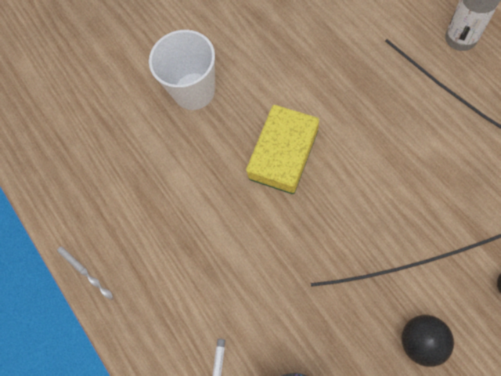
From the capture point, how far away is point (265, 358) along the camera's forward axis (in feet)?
2.019

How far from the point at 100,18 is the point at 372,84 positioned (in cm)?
43.1

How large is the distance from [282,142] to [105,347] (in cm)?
34.1

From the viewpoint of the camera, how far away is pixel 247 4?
789 mm

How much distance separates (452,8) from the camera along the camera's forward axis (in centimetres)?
75.4

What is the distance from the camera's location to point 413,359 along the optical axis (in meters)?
0.569

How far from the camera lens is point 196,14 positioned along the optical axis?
791mm

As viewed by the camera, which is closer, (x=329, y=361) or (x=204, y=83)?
(x=329, y=361)

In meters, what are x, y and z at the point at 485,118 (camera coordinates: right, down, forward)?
(0.315, -0.093, 0.689)

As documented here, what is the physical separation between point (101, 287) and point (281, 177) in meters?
0.268

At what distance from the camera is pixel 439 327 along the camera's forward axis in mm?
561

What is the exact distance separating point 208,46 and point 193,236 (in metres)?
0.250

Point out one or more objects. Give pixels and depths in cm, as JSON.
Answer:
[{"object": "sponge", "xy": [282, 149], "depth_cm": 66.4}, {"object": "cup", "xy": [185, 67], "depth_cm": 73.7}]

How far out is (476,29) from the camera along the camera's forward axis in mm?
683

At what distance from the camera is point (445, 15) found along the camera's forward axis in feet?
2.465

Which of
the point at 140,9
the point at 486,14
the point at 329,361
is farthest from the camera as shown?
the point at 140,9

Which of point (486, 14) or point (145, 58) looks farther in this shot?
point (145, 58)

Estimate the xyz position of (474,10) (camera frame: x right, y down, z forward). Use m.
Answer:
(0.284, -0.225, 0.651)
